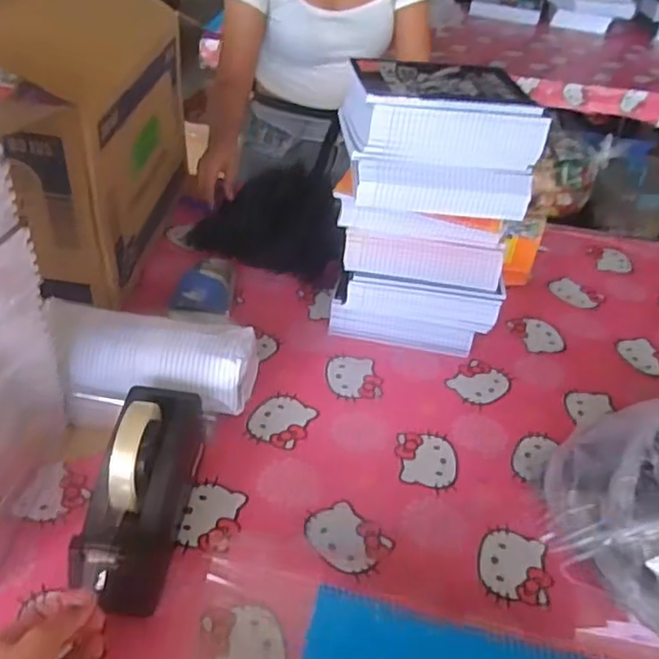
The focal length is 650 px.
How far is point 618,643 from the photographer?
612mm

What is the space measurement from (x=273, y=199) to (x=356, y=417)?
0.42m

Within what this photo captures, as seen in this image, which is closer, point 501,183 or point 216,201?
point 501,183

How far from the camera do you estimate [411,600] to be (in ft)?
2.07

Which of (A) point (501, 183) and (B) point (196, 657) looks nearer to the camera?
(B) point (196, 657)

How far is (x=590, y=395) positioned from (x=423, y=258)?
0.982 feet

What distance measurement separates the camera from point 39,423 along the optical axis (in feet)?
2.16

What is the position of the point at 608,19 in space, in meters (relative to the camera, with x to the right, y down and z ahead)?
(1.086, -1.210, 2.519)

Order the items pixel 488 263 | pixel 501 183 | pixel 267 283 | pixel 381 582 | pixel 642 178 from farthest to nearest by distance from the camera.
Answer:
pixel 642 178, pixel 267 283, pixel 488 263, pixel 501 183, pixel 381 582

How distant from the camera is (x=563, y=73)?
2135 millimetres

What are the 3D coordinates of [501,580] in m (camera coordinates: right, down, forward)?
(0.174, 0.254, 0.655)

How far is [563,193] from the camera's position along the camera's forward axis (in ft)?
7.67

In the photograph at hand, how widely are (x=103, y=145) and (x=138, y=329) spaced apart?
0.23 m

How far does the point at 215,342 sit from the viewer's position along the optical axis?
75.3cm

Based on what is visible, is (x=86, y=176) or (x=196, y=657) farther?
(x=86, y=176)

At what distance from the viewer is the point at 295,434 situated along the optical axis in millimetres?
781

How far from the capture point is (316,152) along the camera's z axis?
4.721 feet

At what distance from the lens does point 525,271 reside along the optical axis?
1.08 meters

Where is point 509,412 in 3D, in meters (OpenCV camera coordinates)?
(0.235, 0.108, 0.843)

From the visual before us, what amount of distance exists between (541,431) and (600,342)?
0.24 m

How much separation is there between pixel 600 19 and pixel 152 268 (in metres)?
2.30

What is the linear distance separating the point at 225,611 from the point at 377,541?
0.17 m

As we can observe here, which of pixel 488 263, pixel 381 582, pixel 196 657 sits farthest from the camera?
pixel 488 263
